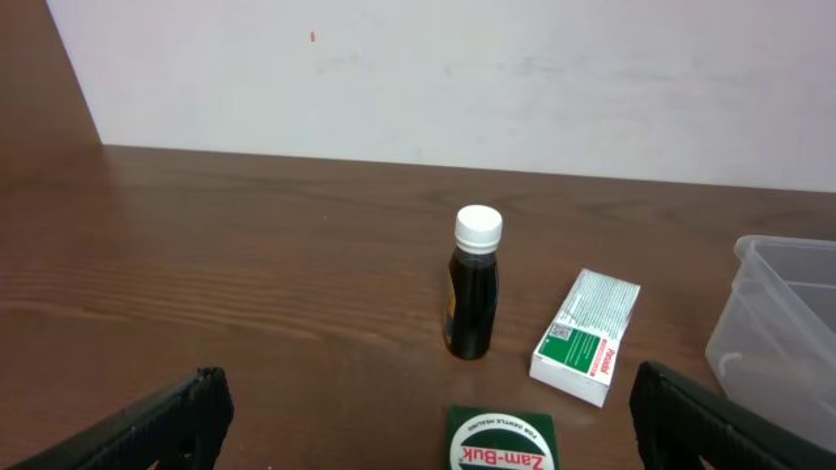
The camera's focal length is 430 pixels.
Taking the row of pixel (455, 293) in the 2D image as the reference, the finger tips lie below it.
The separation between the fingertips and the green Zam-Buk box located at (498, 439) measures 16.7 cm.
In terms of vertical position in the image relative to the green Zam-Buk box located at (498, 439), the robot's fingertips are further up.
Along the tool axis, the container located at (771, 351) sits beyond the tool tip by 12.5 cm.
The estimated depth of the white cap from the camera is 26.7 cm.
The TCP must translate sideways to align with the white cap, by 3.6 cm to the right.
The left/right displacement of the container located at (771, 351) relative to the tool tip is 21.0 cm to the right.
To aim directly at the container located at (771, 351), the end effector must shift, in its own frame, down.
